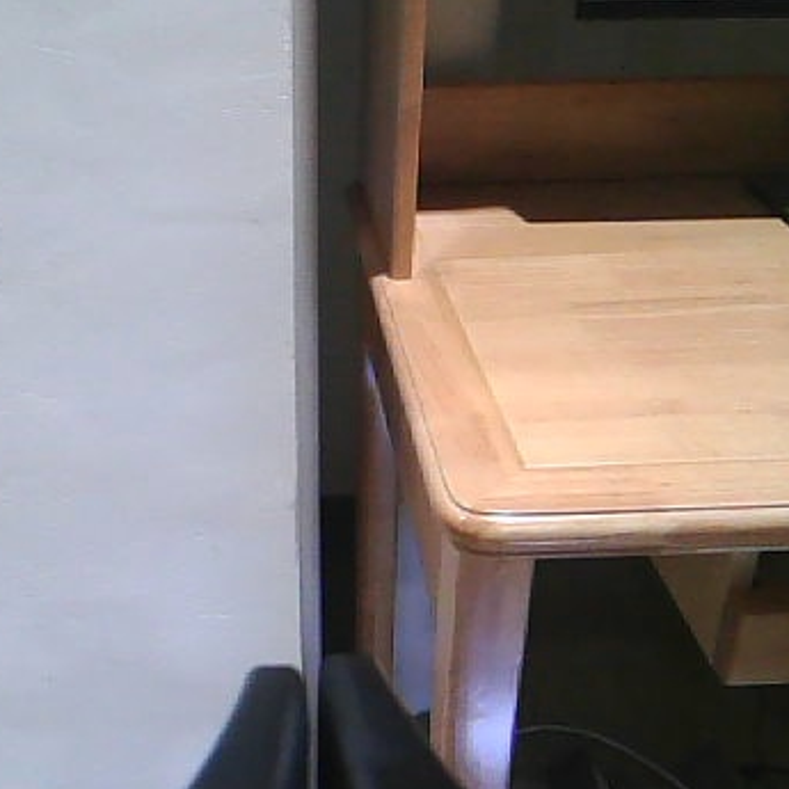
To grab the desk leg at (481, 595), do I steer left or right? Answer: right
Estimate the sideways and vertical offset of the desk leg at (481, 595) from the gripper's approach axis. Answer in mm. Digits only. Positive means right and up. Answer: 91, -194
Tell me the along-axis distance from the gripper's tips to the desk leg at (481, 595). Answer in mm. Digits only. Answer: 390
